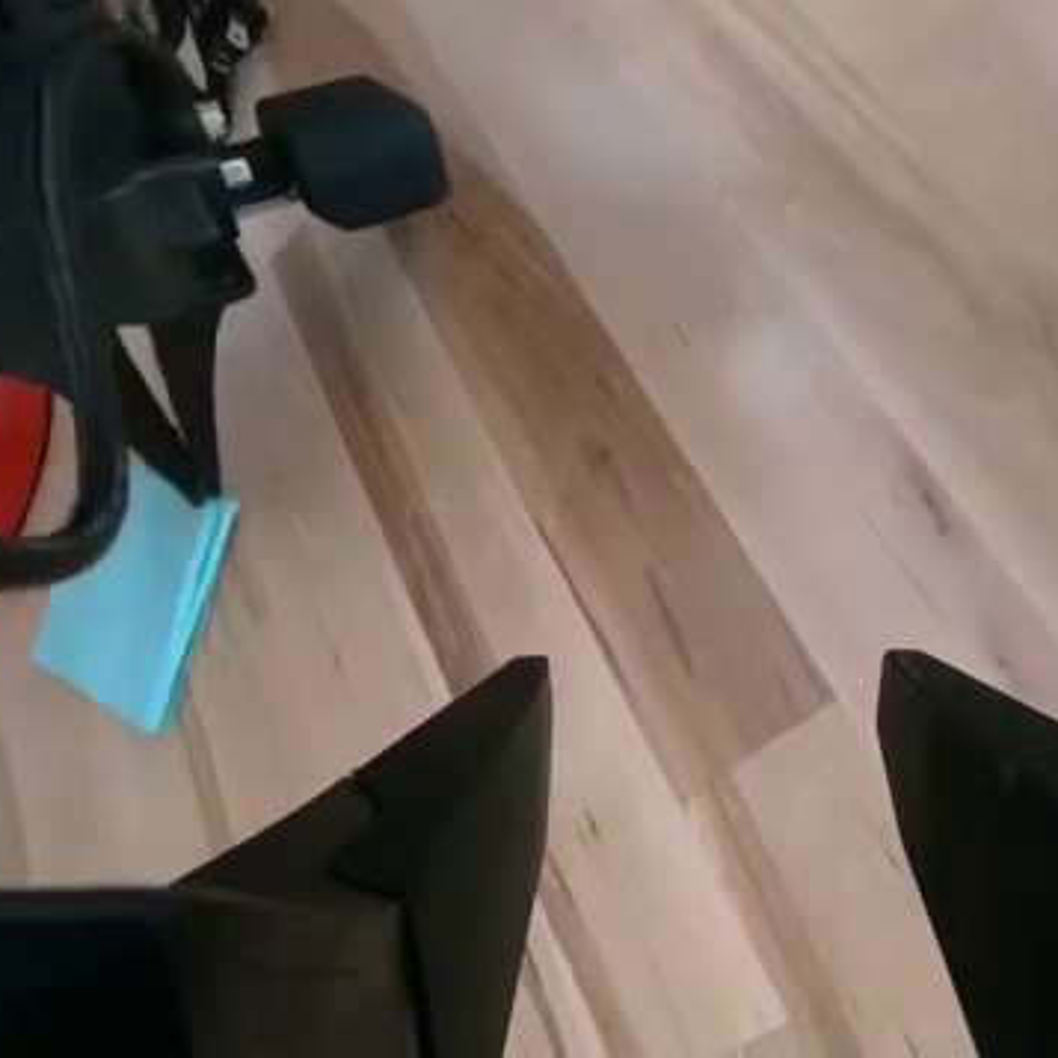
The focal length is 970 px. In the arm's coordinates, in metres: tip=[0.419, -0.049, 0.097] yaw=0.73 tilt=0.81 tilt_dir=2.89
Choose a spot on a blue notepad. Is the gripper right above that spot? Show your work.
Blue notepad: pixel (122, 623)
Where the gripper would land: (944, 738)
Offset right in the picture ≈ -0.262 m
Offset up in the picture ≈ 0.045 m
Picture right, in the arm's axes = (cos(yaw), sin(yaw)) = (cos(0.73), sin(0.73)) = (0.745, 0.667)
Picture up, in the arm's axes = (-sin(yaw), cos(yaw)) = (-0.667, 0.745)
Move = offset right * picture right + offset up * picture up = -0.262 * (0.745, 0.667) + 0.045 * (-0.667, 0.745) = (-0.225, -0.141) m
New position = tip + move = (0.419, -0.049) + (-0.225, -0.141) = (0.194, -0.190) m
Length of the move = sqrt((-0.225)^2 + (-0.141)^2) = 0.266 m
Lined up (within 0.02 m)? 0.266 >= 0.02, so no
